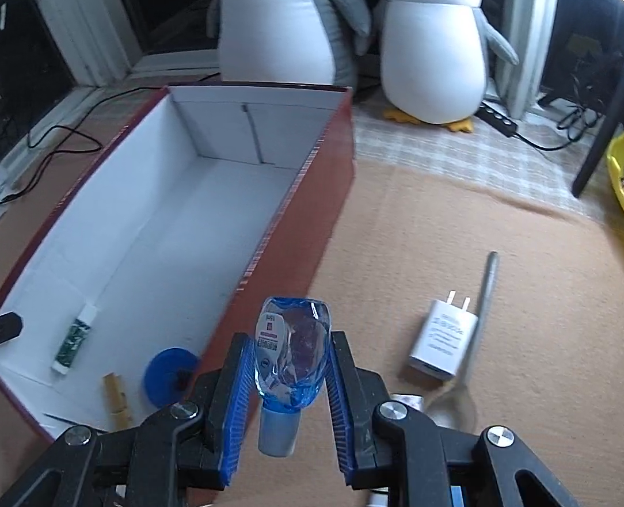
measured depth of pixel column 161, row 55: 56.2 cm.
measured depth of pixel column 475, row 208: 30.8 cm.
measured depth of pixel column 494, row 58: 37.4 cm.
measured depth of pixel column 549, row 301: 24.8 cm.
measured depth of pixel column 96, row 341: 26.8 cm.
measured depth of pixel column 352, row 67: 37.4 cm.
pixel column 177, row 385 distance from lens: 22.9 cm.
